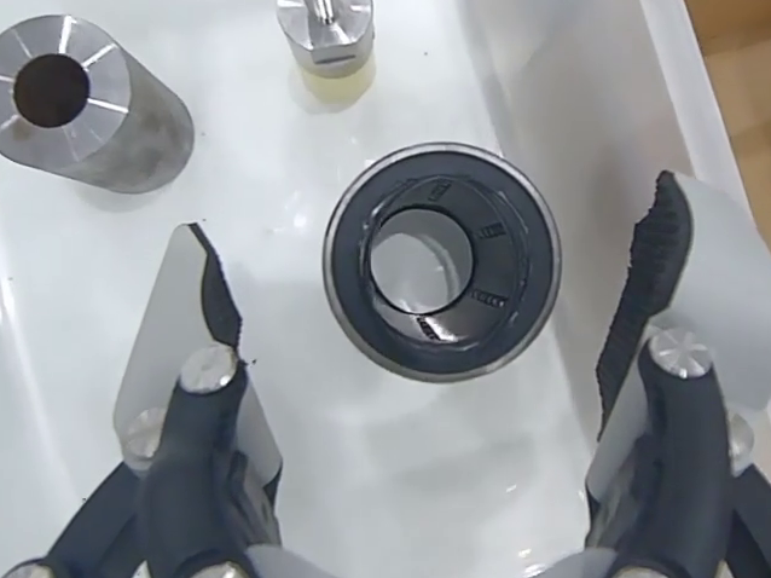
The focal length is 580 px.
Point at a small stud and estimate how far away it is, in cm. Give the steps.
Pixel: (323, 19)
Edge pixels: (278, 19), (374, 19)
Size in the image = 374 - 278 = 96 px
Physical size ~ 2.5 cm
Depth = focal length * physical size / size in the image = 580 * 2.5 / 96 = 15.1 cm
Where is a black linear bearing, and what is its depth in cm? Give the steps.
Pixel: (380, 312)
Edge pixels: (323, 263), (561, 263)
Size in the image = 561 - 323 = 238 px
Physical size ~ 5.0 cm
Depth = focal length * physical size / size in the image = 580 * 5.0 / 238 = 12.2 cm
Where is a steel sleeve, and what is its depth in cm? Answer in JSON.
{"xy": [81, 117], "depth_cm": 13.6}
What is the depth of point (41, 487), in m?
0.17
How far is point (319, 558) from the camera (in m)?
0.18
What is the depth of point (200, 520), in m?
0.07
